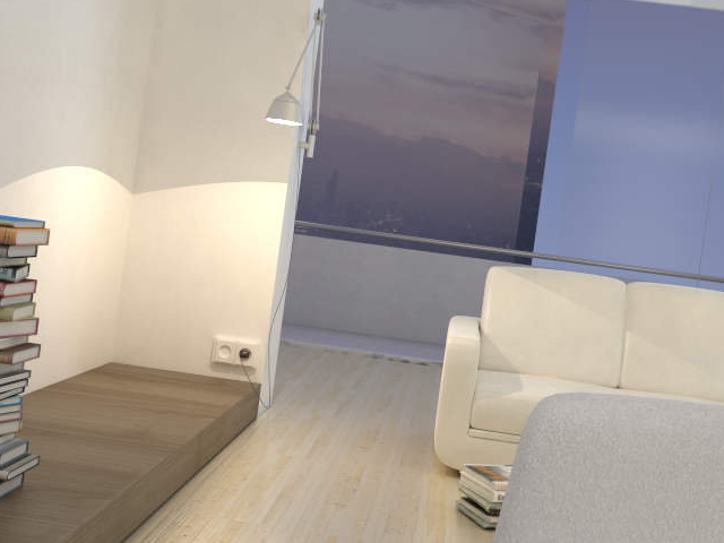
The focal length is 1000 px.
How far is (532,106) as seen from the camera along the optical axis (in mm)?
13962

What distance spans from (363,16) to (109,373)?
8671 millimetres

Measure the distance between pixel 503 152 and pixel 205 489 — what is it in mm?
10906

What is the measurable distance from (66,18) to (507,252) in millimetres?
5128

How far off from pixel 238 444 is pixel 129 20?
6.05 feet

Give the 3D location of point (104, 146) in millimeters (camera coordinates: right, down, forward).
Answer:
(-1073, -523, 4213)

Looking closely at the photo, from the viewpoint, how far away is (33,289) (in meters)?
2.64

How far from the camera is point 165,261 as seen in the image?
15.2 feet

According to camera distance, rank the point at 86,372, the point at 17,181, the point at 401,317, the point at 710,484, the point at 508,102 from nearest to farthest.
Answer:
the point at 710,484, the point at 17,181, the point at 86,372, the point at 401,317, the point at 508,102

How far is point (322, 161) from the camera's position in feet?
39.8

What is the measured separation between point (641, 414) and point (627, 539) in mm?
107

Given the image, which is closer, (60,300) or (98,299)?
(60,300)

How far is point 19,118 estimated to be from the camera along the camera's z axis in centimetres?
339

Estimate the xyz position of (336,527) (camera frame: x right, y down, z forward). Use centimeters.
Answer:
(-8, 80, 318)

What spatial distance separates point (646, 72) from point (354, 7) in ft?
19.3

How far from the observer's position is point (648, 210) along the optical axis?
22.9ft

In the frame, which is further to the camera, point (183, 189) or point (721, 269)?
point (721, 269)

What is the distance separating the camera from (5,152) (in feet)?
10.9

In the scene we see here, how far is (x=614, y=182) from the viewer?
699cm

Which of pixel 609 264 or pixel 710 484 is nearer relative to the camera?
pixel 710 484

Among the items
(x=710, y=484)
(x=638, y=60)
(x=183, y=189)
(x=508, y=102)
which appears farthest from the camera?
(x=508, y=102)

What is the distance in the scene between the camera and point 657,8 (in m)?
6.91

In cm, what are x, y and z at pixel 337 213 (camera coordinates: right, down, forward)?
(-30, -72, 1234)
